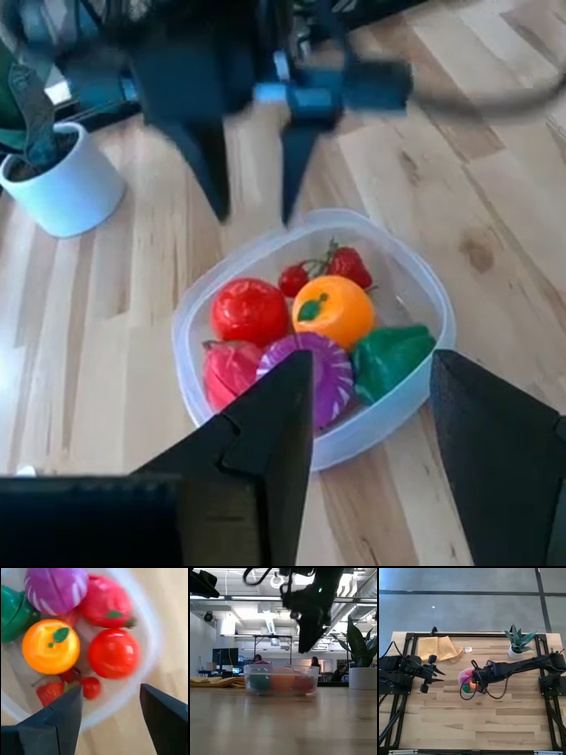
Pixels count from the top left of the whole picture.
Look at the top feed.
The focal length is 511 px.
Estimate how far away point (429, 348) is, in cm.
28.8
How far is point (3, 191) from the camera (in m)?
0.626
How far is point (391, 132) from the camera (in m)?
0.493
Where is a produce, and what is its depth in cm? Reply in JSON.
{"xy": [307, 322], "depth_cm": 31.2}
